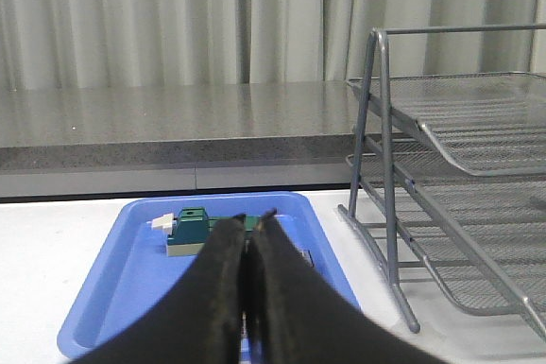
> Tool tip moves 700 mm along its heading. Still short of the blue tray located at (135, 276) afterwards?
No.
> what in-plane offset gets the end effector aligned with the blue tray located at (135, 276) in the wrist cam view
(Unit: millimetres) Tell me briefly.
Translate 116 mm to the left and 250 mm down.
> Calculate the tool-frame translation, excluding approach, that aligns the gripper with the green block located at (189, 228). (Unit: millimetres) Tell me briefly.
Shift 59 mm to the left and 216 mm down.
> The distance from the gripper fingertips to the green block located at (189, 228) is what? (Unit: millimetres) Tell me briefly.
The green block located at (189, 228) is 446 mm away.
